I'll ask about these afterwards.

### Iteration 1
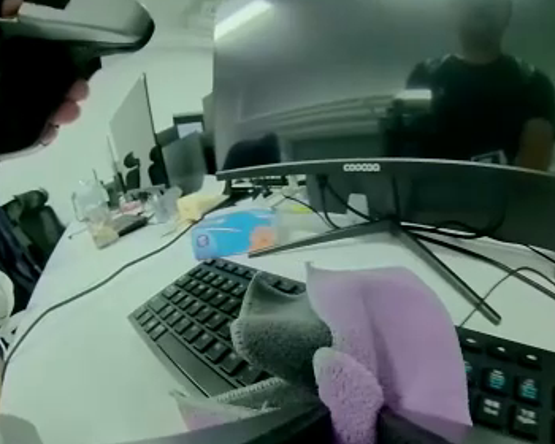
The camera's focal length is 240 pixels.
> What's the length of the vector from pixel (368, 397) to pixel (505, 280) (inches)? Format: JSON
{"value_in": 9.7}

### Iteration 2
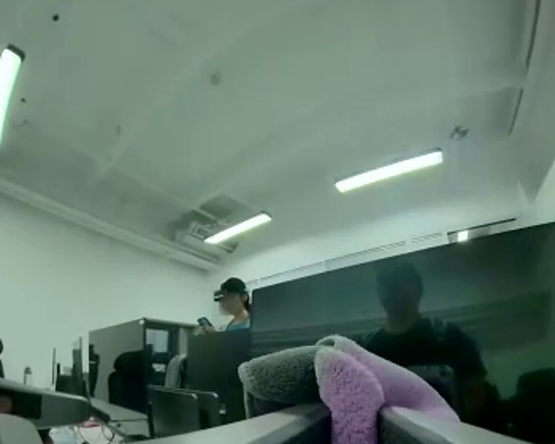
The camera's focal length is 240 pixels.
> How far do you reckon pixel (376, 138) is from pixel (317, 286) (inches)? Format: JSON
{"value_in": 130.0}
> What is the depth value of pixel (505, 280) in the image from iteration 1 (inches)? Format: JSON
{"value_in": 7.3}
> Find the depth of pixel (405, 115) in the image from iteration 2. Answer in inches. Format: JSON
{"value_in": 108.8}
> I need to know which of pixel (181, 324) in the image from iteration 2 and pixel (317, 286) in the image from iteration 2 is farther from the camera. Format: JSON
{"value": "pixel (181, 324) in the image from iteration 2"}
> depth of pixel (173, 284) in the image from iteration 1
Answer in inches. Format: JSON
{"value_in": 11.7}
